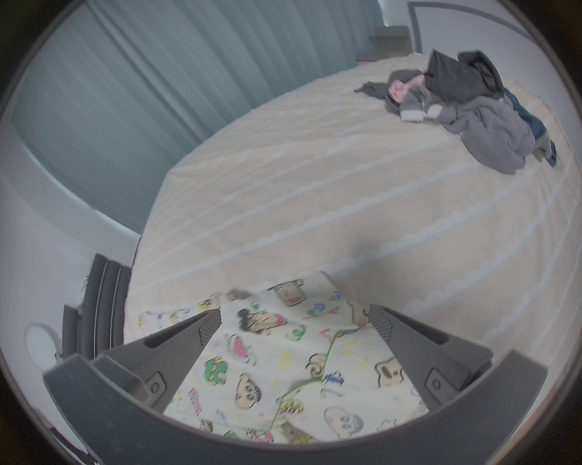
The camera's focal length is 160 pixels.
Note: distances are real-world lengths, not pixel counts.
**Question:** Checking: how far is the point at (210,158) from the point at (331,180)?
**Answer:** 54.8 centimeters

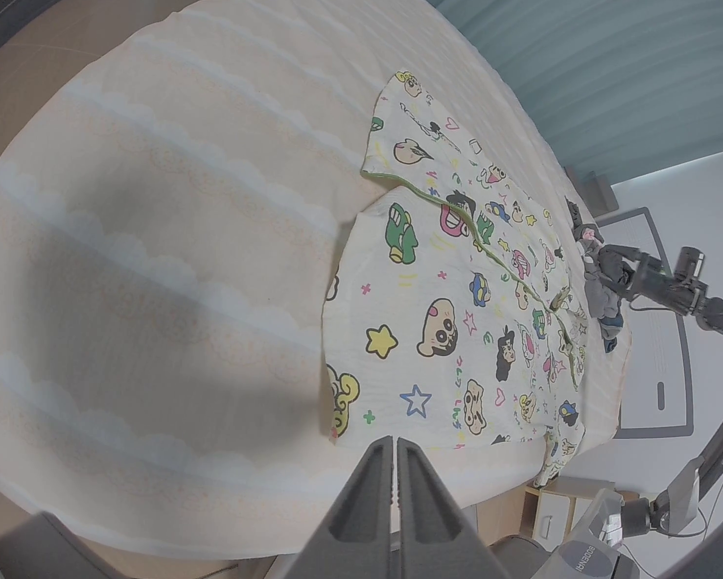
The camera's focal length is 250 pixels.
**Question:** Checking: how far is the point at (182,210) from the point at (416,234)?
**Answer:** 16.1 centimeters

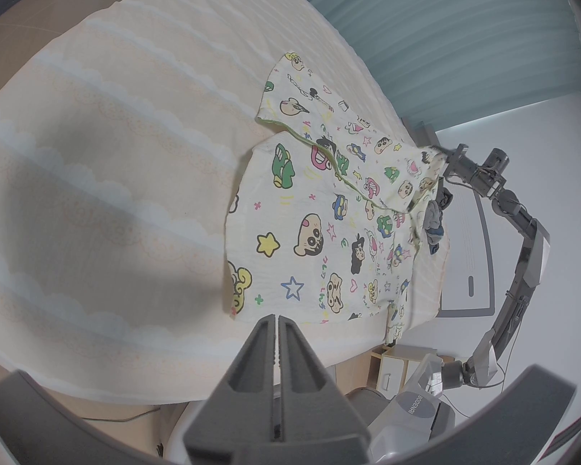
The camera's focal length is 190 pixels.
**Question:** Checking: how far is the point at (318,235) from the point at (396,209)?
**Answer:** 32.3 centimeters

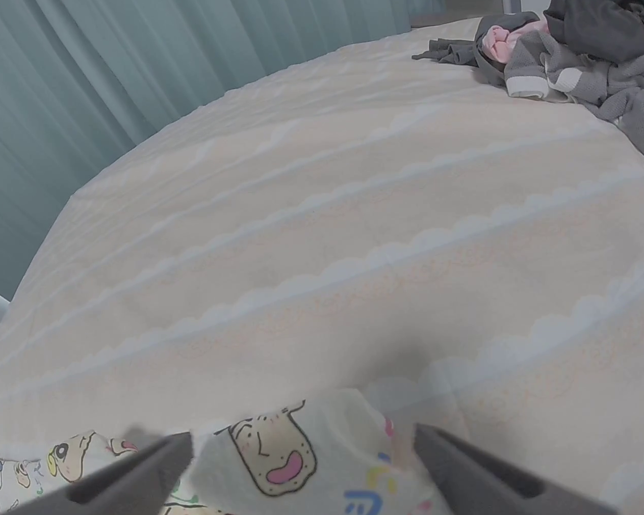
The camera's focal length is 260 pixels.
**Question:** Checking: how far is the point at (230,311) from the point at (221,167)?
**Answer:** 23.6 centimeters

